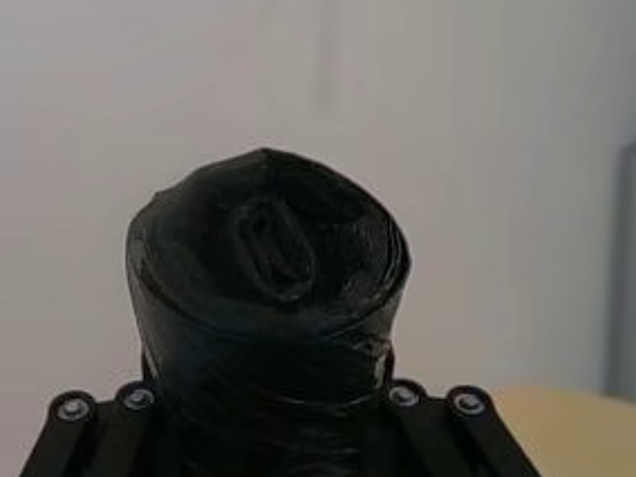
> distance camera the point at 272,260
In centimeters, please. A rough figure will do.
~14 cm
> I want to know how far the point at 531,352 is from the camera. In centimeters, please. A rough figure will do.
~70 cm
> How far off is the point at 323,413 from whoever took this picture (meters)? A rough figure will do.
~0.14 m
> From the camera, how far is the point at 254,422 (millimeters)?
~141 mm
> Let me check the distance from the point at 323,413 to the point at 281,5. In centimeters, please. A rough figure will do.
~33 cm
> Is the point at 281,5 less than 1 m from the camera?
yes
